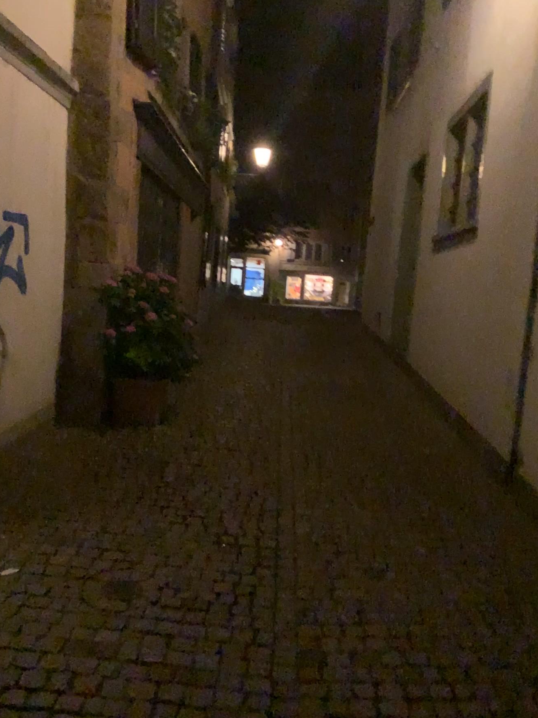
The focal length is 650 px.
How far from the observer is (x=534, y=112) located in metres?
4.47

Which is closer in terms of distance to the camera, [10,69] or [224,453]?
[10,69]

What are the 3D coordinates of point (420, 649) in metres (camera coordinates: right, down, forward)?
(0.62, 1.18, 2.67)

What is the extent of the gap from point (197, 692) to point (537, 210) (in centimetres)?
349

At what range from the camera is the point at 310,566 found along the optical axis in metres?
3.37

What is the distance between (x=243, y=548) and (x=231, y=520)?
1.13 ft

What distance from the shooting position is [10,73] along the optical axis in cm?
390

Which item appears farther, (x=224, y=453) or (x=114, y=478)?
(x=224, y=453)

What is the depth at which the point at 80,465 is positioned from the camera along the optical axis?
4419 millimetres

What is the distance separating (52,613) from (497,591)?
6.70 feet

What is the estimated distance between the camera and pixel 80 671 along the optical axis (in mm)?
2412

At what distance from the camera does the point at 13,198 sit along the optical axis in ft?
13.8

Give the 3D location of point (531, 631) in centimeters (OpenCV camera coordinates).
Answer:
(114, 118, 283)

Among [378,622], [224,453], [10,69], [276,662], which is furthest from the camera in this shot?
[224,453]

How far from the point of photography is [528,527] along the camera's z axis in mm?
3900

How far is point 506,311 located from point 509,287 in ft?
0.58

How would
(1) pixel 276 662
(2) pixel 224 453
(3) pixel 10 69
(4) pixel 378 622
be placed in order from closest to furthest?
1. (1) pixel 276 662
2. (4) pixel 378 622
3. (3) pixel 10 69
4. (2) pixel 224 453

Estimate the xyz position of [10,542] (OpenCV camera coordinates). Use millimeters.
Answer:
(-1304, 922, 3316)

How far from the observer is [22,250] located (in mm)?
4368

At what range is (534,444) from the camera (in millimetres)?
4095

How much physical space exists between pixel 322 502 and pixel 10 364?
7.50 ft

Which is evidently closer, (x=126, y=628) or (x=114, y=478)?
(x=126, y=628)

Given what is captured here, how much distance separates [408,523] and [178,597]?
1.56 meters
